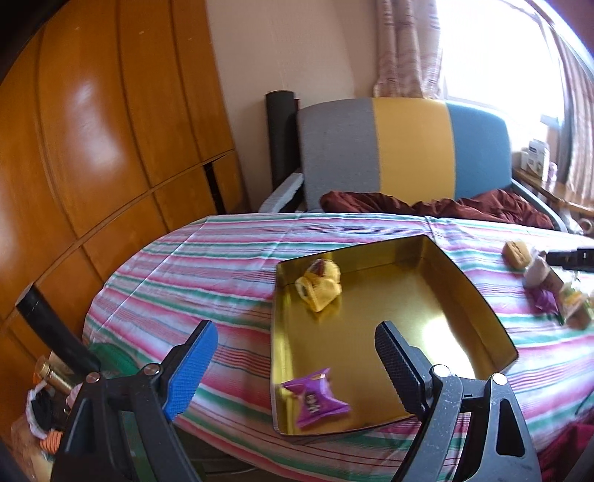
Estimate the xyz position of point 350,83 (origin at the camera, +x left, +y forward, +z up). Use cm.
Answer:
(-30.2, 95.5, 96.7)

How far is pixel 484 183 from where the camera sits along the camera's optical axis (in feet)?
2.53

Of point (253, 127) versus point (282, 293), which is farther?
point (253, 127)

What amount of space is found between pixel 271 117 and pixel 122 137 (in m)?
0.78

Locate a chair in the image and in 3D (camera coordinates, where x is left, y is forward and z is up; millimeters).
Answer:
(405, 148), at (-498, 860, 501)

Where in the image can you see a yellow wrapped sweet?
(319, 287)

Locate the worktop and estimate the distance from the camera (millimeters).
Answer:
(208,267), 501 millimeters

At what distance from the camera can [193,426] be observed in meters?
0.21

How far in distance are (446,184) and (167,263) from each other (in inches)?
45.69

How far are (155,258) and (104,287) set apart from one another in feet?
0.68

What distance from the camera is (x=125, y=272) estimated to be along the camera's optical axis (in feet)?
1.86

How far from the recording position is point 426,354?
23.7cm

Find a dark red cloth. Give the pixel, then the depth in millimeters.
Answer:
(427,206), 534 millimeters

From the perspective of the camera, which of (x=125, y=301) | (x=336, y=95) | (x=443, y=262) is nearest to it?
(x=443, y=262)

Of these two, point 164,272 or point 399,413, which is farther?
point 164,272

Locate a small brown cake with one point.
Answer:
[516,252]

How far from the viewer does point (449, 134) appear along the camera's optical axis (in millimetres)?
751

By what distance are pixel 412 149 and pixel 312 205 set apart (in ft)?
1.88

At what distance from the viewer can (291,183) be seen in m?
0.98

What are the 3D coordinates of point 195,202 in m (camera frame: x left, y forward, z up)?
(0.503, 1.040, 0.283)

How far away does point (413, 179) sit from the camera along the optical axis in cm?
90.3

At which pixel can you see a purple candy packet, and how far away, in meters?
(316, 399), 0.194 meters

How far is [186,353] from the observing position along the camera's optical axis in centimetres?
8.0
